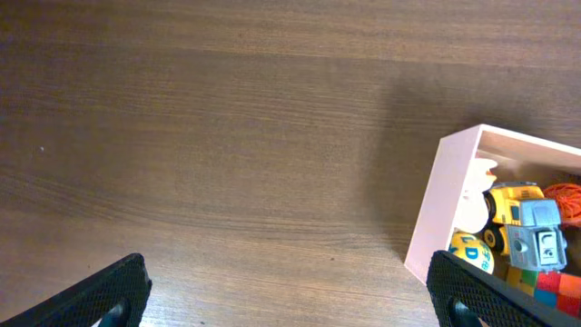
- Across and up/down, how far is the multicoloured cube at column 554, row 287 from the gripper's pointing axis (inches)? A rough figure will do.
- Right by 12 in, down by 8 in
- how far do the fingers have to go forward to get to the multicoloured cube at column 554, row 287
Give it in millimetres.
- 173 mm
